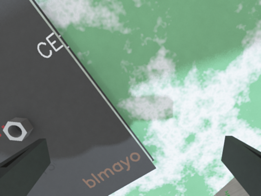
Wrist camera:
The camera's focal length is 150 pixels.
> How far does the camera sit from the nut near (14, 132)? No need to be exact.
12 centimetres
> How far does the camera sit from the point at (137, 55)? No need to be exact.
12 centimetres
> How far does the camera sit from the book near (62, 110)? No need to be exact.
12 centimetres
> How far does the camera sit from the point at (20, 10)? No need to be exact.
10 centimetres
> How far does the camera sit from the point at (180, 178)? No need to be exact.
15 centimetres
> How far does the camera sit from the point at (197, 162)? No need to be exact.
15 centimetres
